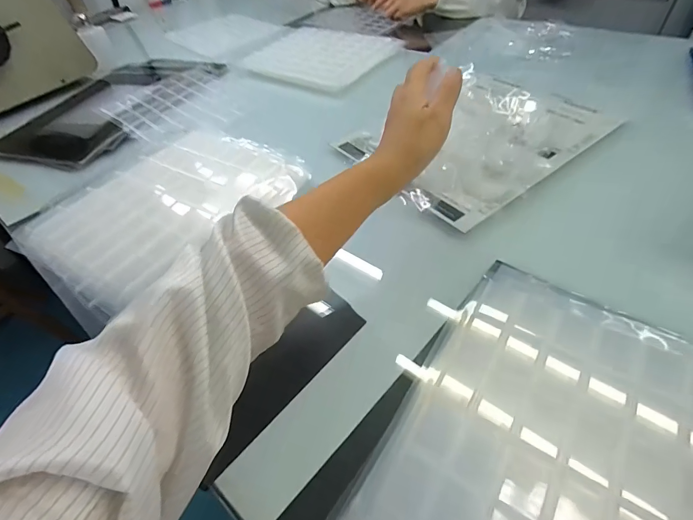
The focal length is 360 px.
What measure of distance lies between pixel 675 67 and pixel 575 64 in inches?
6.12

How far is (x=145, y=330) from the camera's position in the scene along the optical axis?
20.1 centimetres

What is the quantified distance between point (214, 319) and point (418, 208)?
0.961 feet

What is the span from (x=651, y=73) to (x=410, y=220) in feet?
1.893

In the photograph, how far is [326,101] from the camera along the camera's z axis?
0.753 metres

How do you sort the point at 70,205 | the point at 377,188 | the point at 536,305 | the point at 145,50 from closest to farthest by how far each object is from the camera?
the point at 377,188
the point at 536,305
the point at 70,205
the point at 145,50

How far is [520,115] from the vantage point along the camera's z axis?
464 mm

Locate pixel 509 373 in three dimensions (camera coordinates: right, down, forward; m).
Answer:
(0.280, 0.194, 0.617)

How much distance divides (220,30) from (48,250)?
1.502m

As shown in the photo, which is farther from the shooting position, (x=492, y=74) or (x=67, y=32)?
(x=67, y=32)

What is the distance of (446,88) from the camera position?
328 mm

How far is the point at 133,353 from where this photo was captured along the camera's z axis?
198 millimetres

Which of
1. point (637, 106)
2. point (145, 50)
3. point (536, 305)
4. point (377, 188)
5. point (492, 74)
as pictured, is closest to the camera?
point (377, 188)

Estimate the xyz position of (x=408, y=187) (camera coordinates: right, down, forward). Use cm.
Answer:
(8.0, -9.4, 46.7)

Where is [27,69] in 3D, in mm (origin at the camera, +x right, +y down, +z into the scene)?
(-689, -411, 778)

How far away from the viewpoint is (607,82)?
25.57 inches

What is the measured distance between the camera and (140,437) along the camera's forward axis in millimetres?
172

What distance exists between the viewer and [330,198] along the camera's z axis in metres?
0.283

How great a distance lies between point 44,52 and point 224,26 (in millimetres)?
927

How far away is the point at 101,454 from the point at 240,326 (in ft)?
0.314

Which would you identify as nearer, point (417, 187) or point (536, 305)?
point (536, 305)

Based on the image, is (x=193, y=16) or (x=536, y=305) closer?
(x=536, y=305)

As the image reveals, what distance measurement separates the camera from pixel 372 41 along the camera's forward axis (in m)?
0.801
